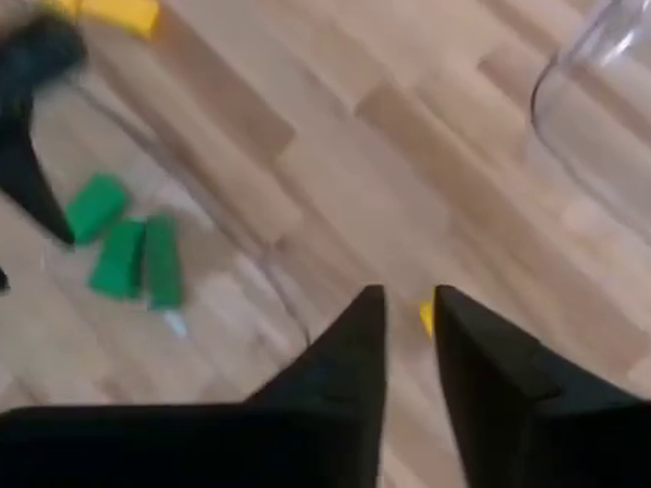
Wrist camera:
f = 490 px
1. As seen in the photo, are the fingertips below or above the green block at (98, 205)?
The fingertips appear below the green block at (98, 205) in the photo.
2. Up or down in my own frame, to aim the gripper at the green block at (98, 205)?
In the gripper's frame, the vertical direction toward the green block at (98, 205) is down.
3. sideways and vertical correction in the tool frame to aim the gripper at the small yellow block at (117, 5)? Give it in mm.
It's 226 millimetres left and 85 millimetres up in the gripper's frame.
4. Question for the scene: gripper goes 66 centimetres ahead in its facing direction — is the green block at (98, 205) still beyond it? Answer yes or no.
No.
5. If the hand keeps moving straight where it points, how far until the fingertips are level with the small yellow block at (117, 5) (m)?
Still 0.350 metres.
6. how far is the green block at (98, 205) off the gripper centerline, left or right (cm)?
23.3 centimetres left.
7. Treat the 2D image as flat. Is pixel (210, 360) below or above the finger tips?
Pixel (210, 360) appears below the finger tips in the 2D image.
